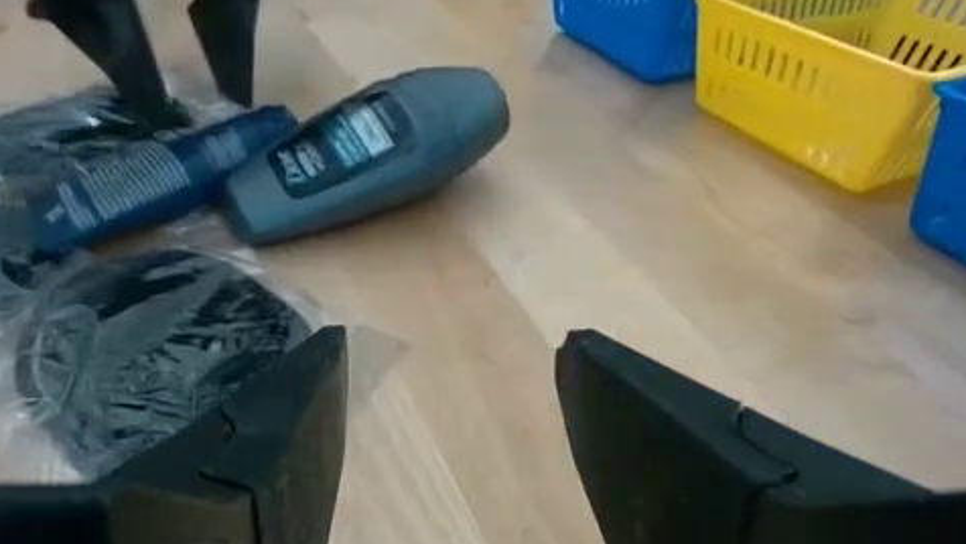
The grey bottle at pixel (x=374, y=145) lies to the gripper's left.
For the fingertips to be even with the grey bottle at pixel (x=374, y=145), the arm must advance 13 cm.
